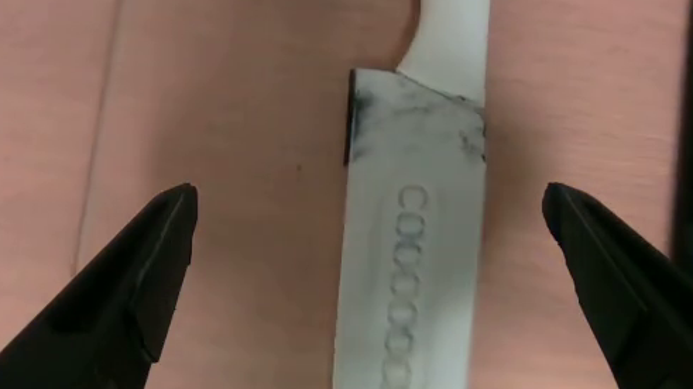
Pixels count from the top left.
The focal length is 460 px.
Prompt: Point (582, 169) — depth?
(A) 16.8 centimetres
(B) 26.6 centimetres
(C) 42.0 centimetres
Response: A

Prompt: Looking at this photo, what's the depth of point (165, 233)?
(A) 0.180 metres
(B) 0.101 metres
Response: B

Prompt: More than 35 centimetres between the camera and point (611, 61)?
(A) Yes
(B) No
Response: B

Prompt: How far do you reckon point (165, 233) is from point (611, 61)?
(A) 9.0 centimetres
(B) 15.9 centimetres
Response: B

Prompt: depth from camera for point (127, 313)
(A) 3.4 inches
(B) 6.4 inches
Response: A

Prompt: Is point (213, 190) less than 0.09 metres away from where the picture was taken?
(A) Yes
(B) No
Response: B

